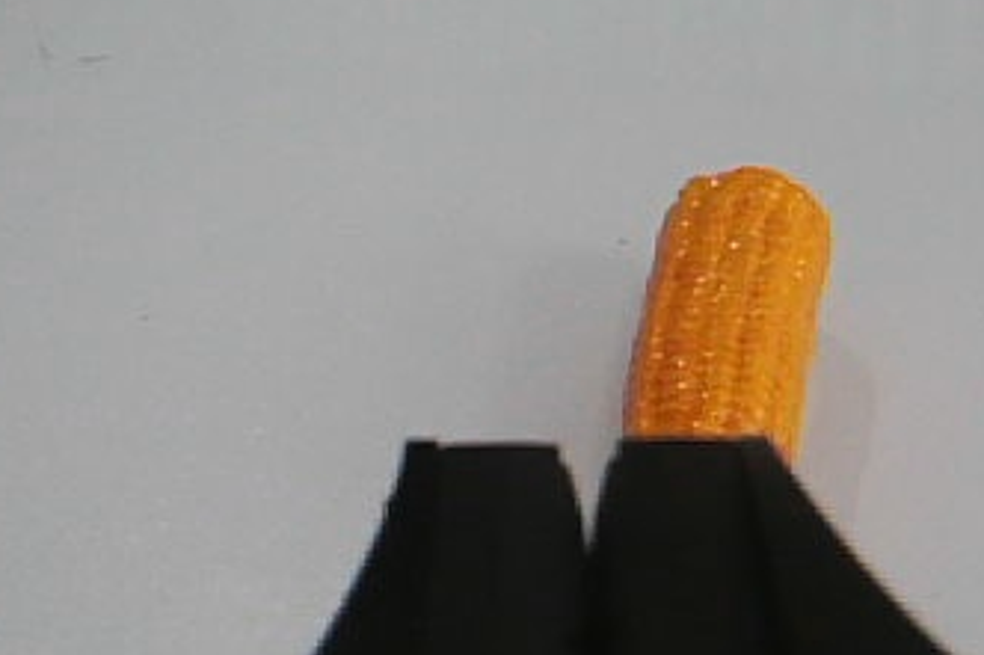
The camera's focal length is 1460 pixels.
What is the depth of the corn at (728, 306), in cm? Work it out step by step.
Real size ≈ 4.2 cm
Opposite edges: (646, 292), (816, 321)
Size in the image = √((816 − 646)² + (321 − 292)²) = 172 px
Depth = focal length × real size ÷ size in the image = 1460 × 4.2 ÷ 172 = 35.7 cm
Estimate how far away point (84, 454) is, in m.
0.364
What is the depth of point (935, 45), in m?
0.558
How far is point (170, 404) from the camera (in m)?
0.380
